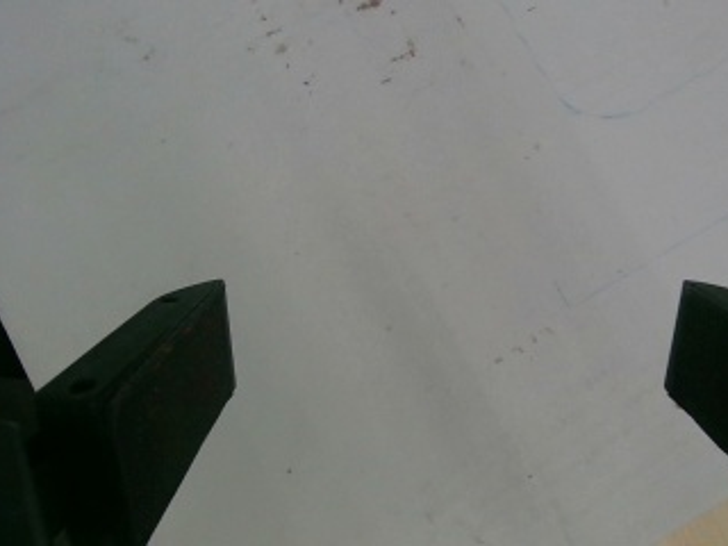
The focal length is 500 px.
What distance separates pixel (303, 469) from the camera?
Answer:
24.1 centimetres.
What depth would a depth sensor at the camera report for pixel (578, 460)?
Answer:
23.7 centimetres.
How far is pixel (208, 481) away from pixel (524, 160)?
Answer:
22.3 centimetres.
